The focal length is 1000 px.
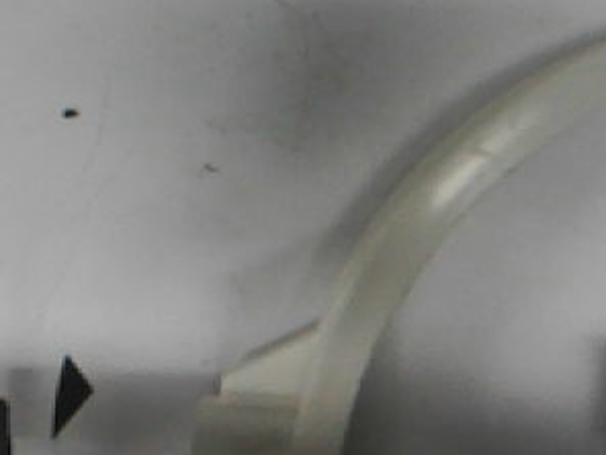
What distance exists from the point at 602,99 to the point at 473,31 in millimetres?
18

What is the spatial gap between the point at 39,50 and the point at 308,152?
3.7cm

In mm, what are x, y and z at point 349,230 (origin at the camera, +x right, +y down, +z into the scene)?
(6, 0, 131)

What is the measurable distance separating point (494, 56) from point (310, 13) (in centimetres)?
2.4

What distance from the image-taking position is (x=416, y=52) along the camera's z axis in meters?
0.13

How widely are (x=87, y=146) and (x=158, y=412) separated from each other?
0.04 meters

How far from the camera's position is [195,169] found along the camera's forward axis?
0.13m

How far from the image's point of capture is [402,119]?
0.424 ft

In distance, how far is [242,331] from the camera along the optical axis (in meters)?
0.13

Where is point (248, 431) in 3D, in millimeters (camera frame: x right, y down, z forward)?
(-7, 25, 122)

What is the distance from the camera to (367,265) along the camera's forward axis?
0.13 metres

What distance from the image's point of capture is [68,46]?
12.9cm

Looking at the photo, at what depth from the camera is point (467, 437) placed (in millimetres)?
133

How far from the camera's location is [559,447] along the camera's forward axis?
0.13m

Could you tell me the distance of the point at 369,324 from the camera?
0.414 ft

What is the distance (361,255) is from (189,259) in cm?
2.3

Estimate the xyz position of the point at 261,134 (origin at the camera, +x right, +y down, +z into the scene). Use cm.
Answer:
(-0.5, -1.2, 13.0)

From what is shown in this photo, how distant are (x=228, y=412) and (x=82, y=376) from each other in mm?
22
